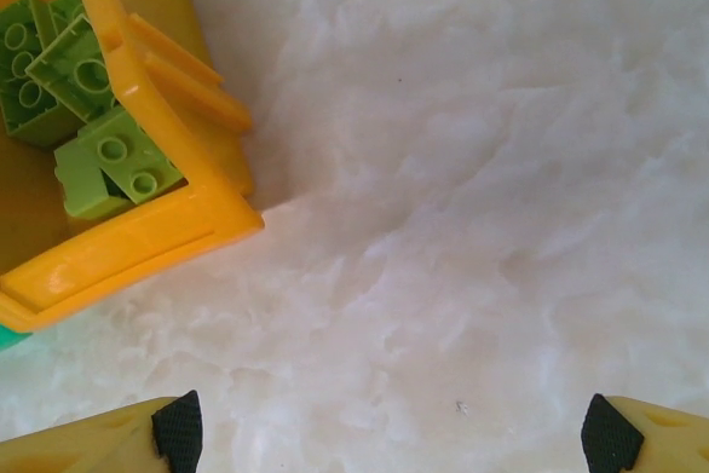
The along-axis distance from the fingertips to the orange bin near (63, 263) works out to 9.4 cm.
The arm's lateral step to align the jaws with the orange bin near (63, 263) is 12.7 cm to the left.
